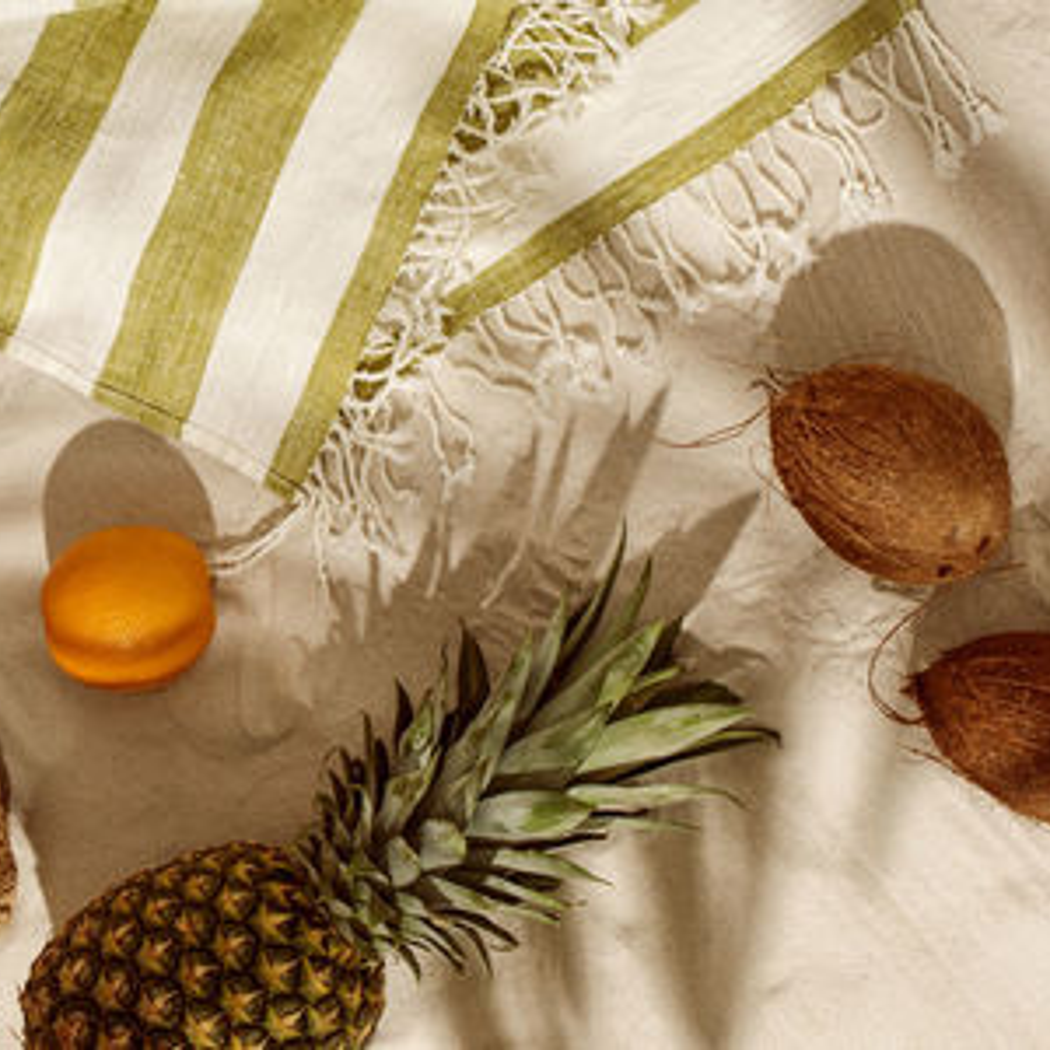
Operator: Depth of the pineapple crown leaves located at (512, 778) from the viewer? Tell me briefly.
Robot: It's about 23.1 in away.
